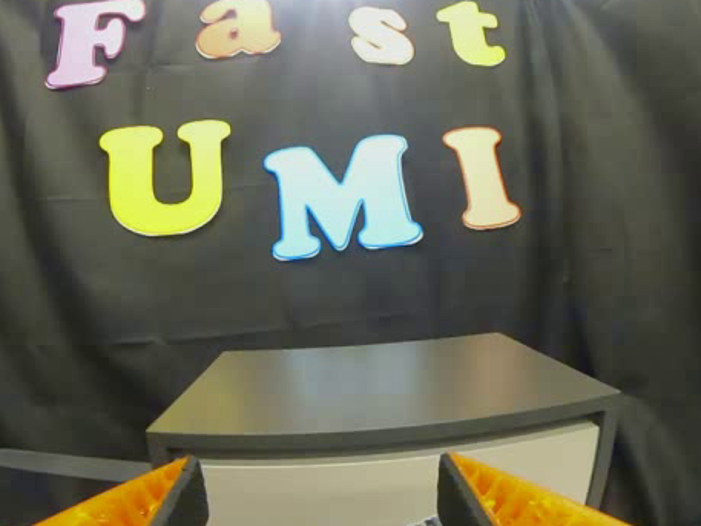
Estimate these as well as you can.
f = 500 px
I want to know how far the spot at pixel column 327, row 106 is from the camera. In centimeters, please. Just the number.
121.1
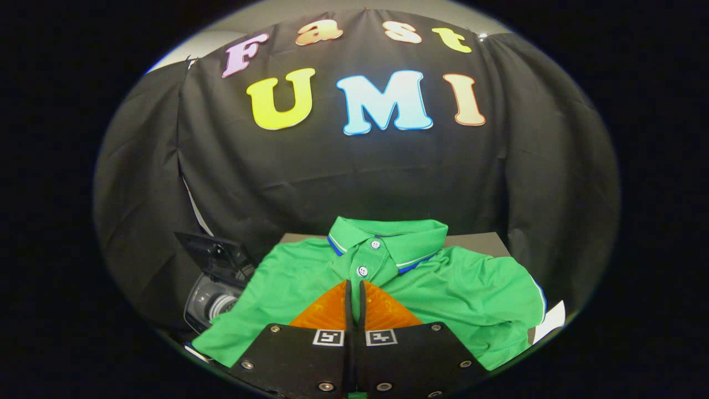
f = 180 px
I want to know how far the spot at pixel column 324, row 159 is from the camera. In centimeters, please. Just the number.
73.4
